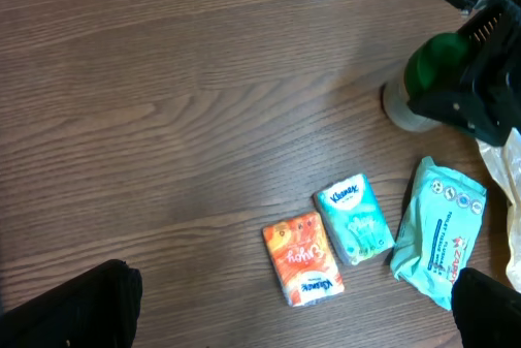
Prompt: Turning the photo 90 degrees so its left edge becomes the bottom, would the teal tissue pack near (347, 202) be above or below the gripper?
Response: Above

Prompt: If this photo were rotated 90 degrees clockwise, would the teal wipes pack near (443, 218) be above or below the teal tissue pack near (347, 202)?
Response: Below

